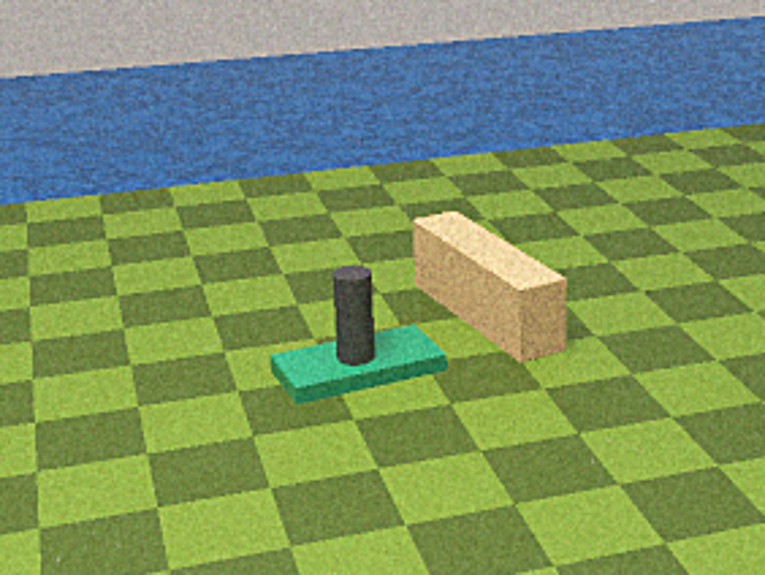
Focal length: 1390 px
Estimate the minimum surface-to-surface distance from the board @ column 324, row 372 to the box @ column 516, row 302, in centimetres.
About 3.2 centimetres.

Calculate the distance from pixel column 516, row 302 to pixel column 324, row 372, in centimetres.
About 10.1 centimetres.

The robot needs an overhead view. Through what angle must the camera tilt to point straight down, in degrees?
About 67°.

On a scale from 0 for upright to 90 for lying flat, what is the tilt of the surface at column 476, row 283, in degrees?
About 0°.

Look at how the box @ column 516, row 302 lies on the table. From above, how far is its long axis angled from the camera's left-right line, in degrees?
About 64°.

